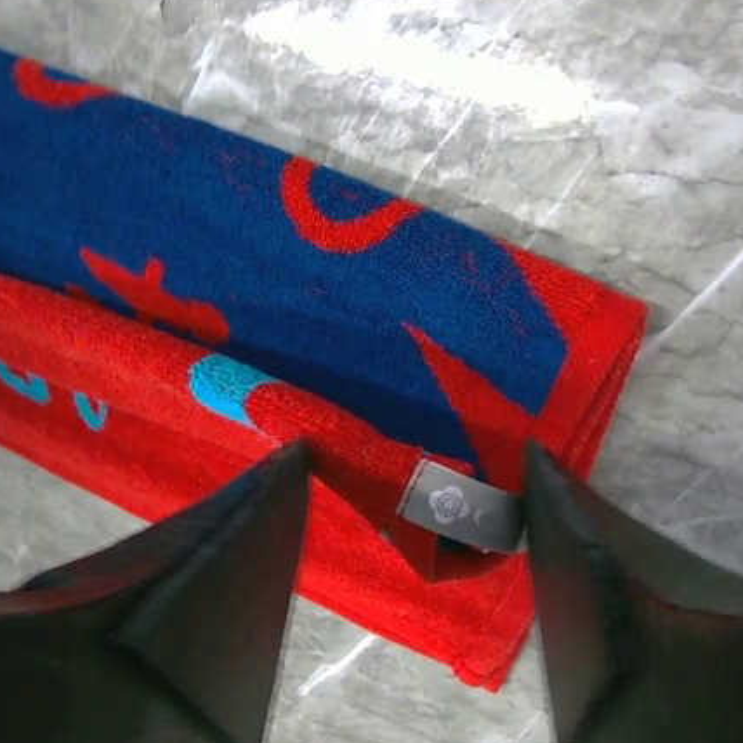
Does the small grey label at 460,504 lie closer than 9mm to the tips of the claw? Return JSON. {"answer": false}
